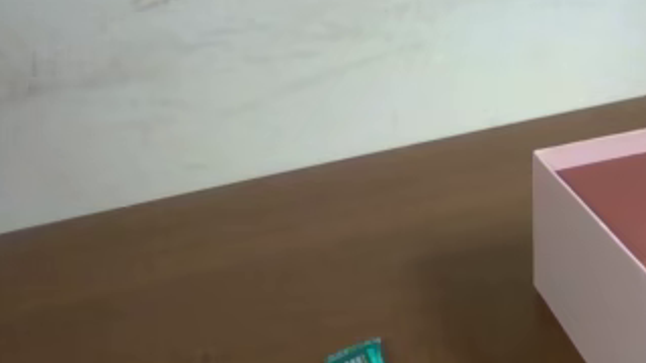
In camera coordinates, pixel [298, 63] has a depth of 0.595 meters.
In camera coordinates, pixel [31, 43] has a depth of 0.560 meters.
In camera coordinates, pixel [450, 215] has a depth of 0.505 meters.
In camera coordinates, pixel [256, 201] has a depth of 0.588 meters.
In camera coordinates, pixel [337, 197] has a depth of 0.565 meters.
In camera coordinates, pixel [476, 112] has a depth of 0.636 meters.
